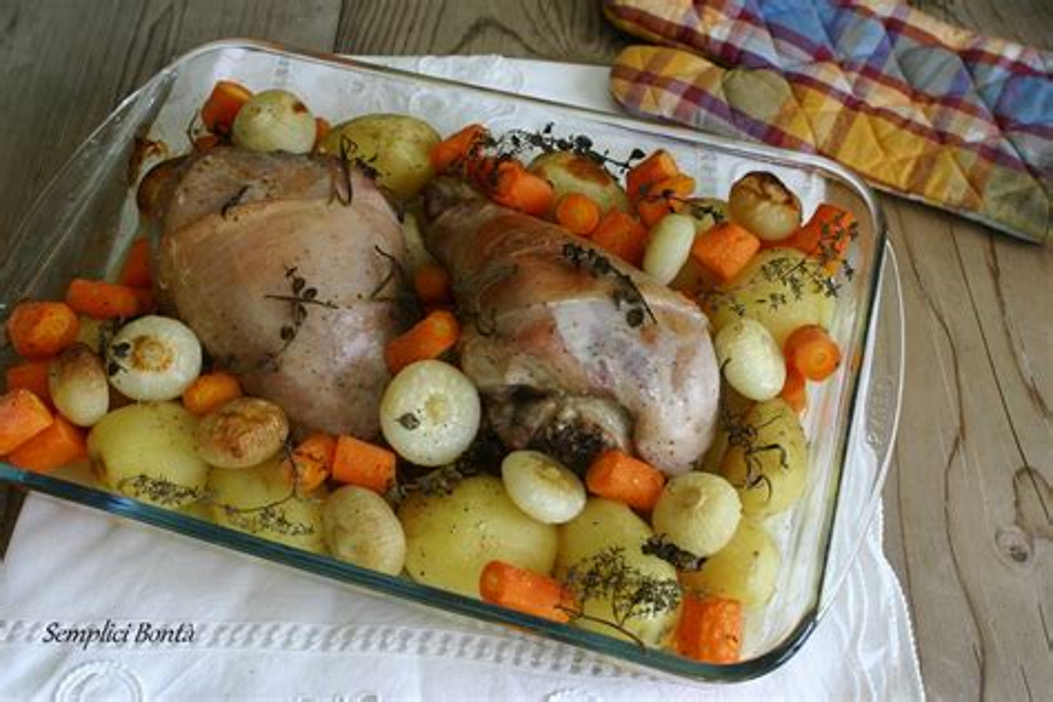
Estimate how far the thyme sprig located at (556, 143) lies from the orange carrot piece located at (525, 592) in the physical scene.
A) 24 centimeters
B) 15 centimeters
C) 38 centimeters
A) 24 centimeters
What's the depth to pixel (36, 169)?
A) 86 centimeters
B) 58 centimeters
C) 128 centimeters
A) 86 centimeters
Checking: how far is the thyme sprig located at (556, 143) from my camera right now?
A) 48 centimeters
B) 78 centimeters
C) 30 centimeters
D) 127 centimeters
B) 78 centimeters
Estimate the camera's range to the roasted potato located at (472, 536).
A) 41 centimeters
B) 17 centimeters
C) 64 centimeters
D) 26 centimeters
C) 64 centimeters
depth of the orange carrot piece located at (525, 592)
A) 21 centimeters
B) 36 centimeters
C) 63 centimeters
C) 63 centimeters
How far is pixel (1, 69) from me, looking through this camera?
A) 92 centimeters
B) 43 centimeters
A) 92 centimeters
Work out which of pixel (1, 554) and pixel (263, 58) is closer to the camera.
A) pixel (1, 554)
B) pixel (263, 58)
A) pixel (1, 554)
